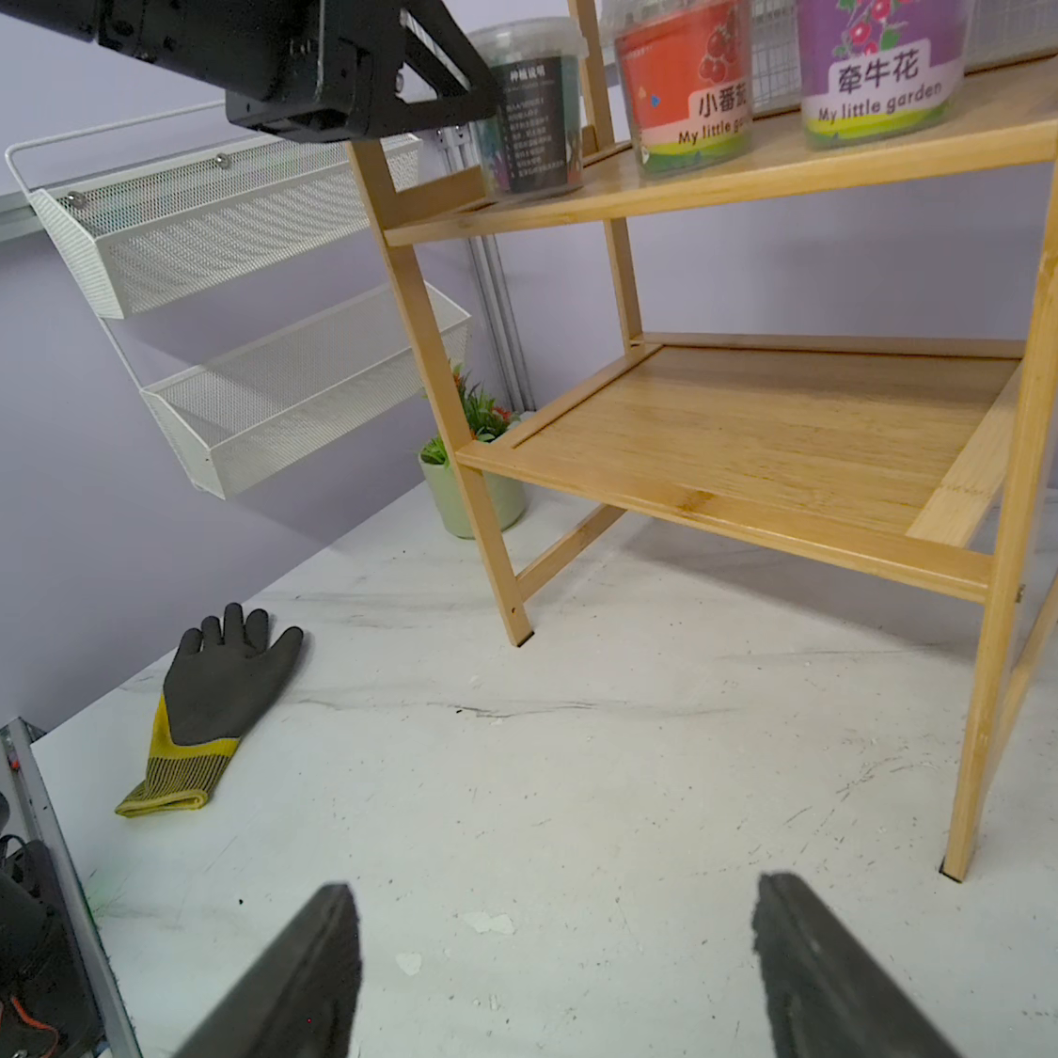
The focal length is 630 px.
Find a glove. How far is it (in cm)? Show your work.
Position in the image: (228, 671)
Edges: (159, 811), (260, 609)
Size in pixels = √((260 − 159)² + (811 − 609)²) = 226 px
Actual size ≈ 21.7 cm
Distance from the camera = focal length × actual size / size in pixels = 630 × 21.7 / 226 = 60.5 cm
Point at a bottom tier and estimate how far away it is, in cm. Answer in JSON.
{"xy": [829, 456], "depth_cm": 34.3}
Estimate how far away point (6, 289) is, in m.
0.569
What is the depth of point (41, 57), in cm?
55.6
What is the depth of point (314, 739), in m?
0.521
